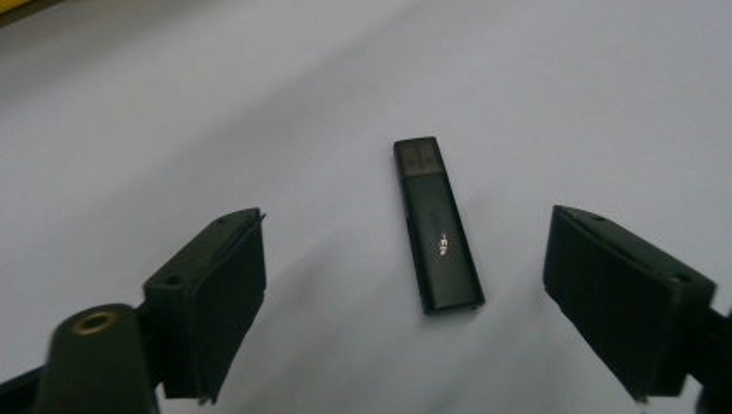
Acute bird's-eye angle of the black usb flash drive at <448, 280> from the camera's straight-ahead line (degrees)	10 degrees
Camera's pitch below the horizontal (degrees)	65 degrees
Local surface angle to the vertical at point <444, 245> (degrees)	88 degrees
